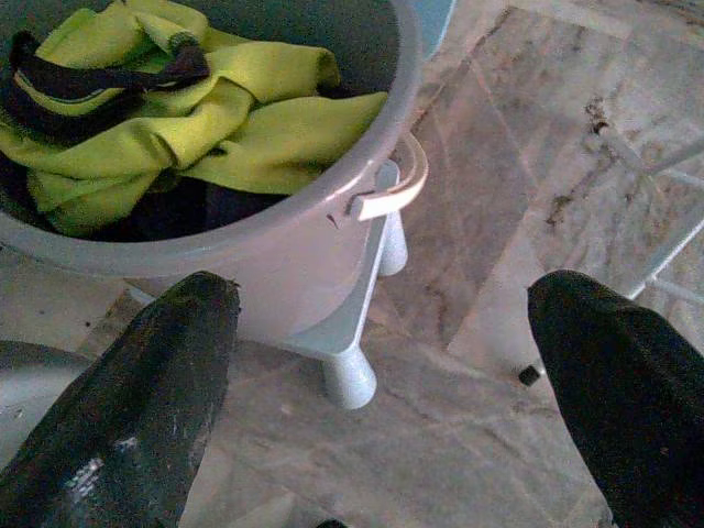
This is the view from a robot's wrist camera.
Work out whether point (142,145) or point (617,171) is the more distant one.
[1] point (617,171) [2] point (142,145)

1

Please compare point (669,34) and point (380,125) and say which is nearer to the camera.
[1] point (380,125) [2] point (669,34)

1

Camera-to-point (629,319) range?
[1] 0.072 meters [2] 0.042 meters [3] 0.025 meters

1

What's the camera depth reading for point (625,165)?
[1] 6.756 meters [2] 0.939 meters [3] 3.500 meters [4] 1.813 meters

2

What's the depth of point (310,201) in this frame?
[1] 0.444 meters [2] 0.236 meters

2

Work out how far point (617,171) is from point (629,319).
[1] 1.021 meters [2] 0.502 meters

1

